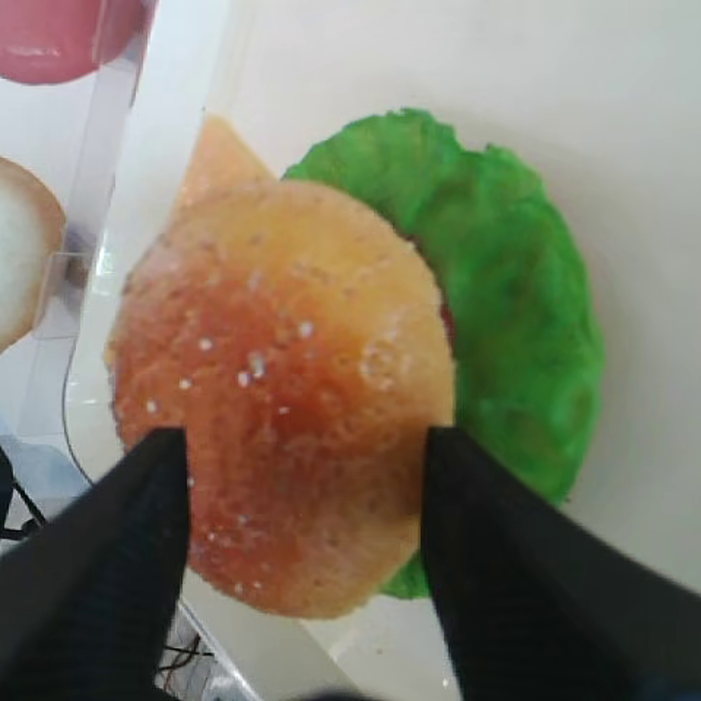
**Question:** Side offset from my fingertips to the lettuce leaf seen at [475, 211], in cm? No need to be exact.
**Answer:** right 4

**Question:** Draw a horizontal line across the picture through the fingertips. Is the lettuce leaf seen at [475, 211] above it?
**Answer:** yes

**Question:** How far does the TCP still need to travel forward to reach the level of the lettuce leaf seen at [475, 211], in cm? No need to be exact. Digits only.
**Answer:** 6

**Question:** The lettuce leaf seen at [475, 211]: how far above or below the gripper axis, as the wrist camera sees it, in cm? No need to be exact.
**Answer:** up 3

